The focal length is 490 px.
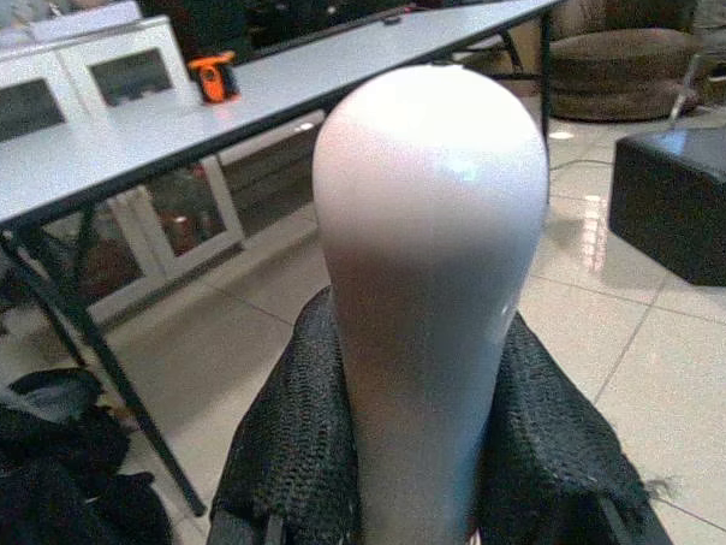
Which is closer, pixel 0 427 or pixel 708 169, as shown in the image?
pixel 0 427

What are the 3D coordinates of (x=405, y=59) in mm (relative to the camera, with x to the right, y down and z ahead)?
(85, -420, 982)

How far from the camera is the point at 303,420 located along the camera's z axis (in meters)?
0.061

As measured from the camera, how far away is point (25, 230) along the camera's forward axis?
2.026 feet

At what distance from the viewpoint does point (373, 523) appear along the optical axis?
0.075 m

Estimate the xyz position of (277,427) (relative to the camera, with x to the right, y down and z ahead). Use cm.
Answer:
(-1.1, 1.9, 6.1)

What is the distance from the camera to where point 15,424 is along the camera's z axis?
856 mm

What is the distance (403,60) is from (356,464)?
102.8cm

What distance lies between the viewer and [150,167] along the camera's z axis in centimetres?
67.8

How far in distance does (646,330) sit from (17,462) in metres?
1.271

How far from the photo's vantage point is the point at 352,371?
0.198ft

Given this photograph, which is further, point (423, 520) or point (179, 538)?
point (179, 538)

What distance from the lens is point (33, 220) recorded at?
597 millimetres

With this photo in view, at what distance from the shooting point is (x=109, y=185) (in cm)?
64.7

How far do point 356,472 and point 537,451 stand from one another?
0.022 meters

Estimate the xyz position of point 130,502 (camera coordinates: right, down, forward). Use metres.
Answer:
(-0.407, 0.403, 0.860)

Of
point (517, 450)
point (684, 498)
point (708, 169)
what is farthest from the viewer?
point (708, 169)

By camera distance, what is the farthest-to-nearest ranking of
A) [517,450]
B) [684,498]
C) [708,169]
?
[708,169] > [684,498] > [517,450]

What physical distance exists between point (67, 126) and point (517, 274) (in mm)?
1251

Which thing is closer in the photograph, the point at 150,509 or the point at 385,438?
the point at 385,438

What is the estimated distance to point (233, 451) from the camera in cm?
6.3

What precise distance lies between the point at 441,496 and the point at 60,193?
695 mm
